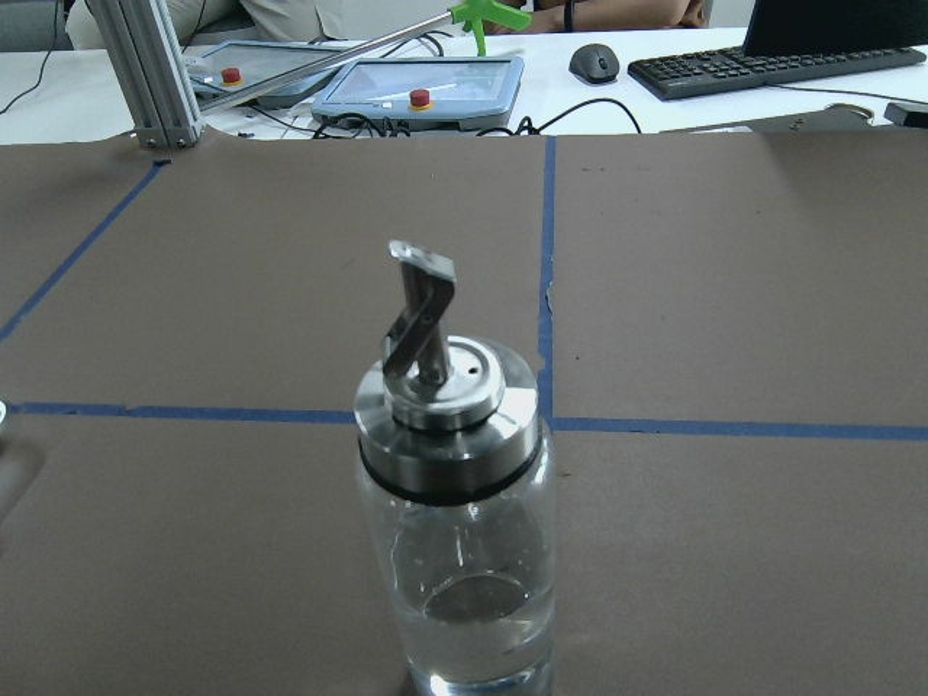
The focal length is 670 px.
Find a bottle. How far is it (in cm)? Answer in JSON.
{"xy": [456, 463], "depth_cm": 16.8}
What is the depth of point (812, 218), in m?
0.55
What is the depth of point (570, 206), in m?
0.58
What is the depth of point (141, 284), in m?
0.53
